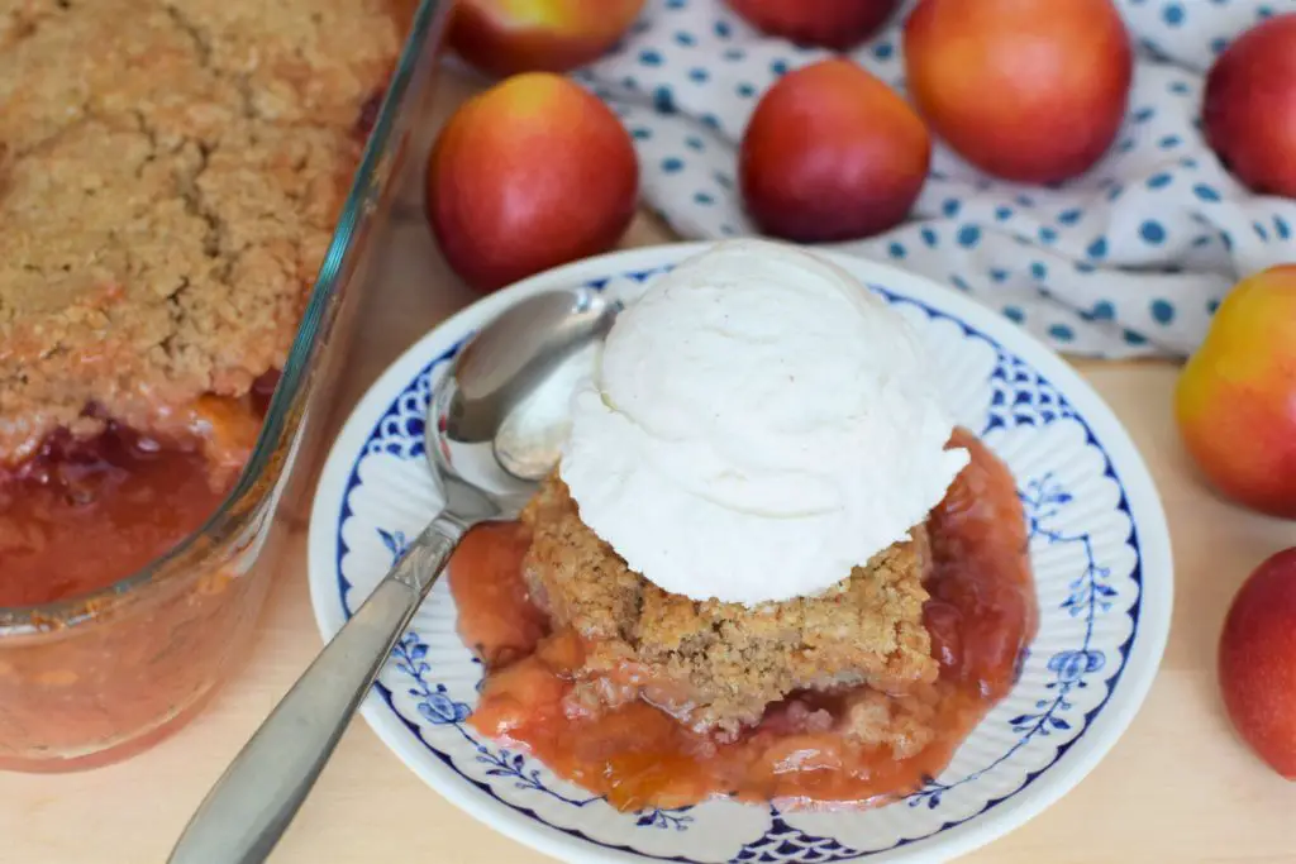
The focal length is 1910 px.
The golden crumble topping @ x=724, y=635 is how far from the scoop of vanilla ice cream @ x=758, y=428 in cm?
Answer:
4.7 centimetres
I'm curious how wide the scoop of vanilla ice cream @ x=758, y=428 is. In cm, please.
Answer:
8.0 centimetres
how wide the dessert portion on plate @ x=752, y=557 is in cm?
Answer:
12.0 centimetres
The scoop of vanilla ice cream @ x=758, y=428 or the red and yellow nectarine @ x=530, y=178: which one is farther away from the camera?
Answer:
the red and yellow nectarine
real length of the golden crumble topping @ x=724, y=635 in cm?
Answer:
8.7 centimetres
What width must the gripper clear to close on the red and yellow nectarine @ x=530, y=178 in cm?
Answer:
5.0 centimetres
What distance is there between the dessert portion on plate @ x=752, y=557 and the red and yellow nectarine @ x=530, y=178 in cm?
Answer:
14.3 centimetres
